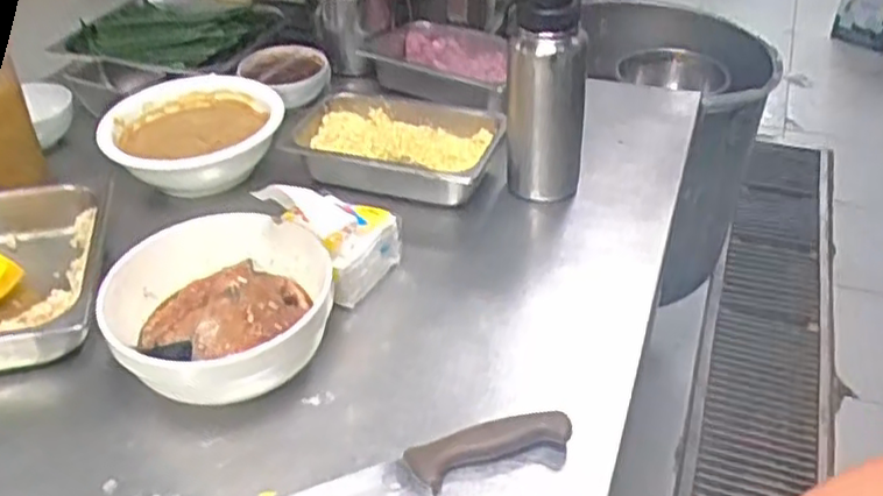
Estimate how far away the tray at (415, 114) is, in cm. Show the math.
Edge pixels: (280, 141), (484, 175)
Actual span ≈ 26.2 cm
Span in the image = √((484 − 280)² + (175 − 141)²) = 207 px
Focal length ≈ 800 px
Distance from the camera = focal length × actual span / span in the image = 800 × 26.2 / 207 = 101.3 cm
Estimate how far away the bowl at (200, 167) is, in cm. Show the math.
Edge pixels: (95, 141), (285, 114)
Actual span ≈ 24.9 cm
Span in the image = √((285 − 95)² + (141 − 114)²) = 192 px
Distance from the camera = focal length × actual span / span in the image = 800 × 24.9 / 192 = 103.8 cm
